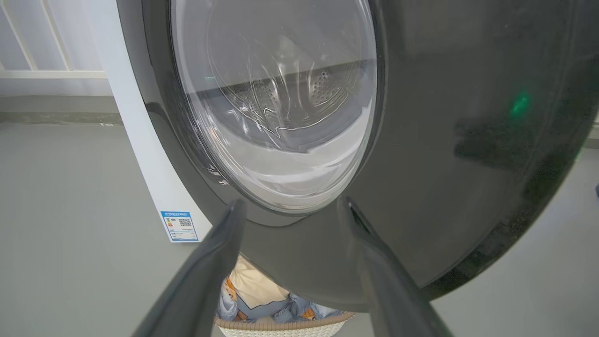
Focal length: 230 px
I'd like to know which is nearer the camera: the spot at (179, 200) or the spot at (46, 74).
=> spot at (179, 200)
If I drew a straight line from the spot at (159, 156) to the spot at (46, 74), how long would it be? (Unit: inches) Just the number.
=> 48.2
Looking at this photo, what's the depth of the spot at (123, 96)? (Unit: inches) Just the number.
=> 14.3
